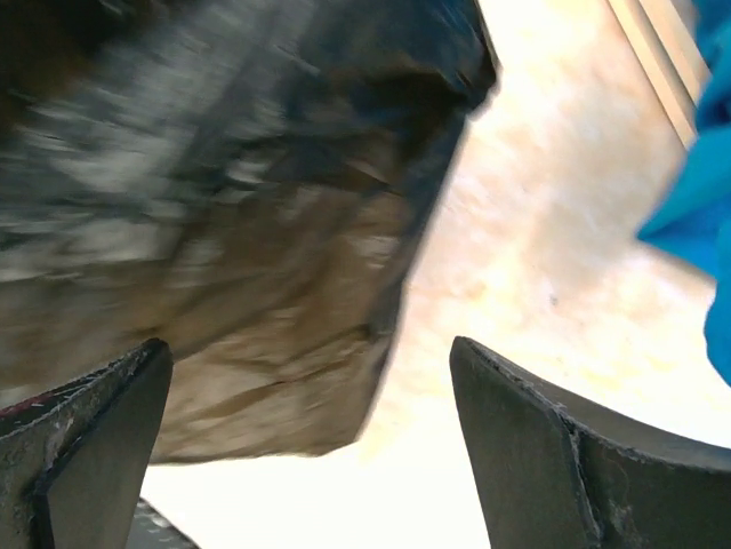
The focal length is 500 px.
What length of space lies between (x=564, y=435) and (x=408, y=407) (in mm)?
300

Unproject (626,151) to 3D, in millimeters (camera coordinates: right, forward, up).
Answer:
(212, 423, 101)

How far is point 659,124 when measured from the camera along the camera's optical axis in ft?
1.403

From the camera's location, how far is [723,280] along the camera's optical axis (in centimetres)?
22.2

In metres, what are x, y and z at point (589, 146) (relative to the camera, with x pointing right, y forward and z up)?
(0.184, 0.425, 0.105)

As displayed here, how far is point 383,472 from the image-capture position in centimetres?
36.4

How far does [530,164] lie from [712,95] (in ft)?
0.414

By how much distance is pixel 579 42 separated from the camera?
45.0cm

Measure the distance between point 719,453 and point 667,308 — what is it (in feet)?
1.190

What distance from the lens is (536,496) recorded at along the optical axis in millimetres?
94

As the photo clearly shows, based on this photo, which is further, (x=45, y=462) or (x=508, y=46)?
(x=508, y=46)

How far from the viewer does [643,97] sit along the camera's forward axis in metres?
0.434

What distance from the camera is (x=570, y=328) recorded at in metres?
0.387

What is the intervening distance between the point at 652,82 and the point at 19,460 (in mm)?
498

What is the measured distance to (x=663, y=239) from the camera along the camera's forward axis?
367mm

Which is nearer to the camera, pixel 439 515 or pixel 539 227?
pixel 439 515

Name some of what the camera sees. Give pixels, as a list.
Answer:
- blurred bag (181,230)

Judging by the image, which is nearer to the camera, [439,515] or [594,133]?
[439,515]
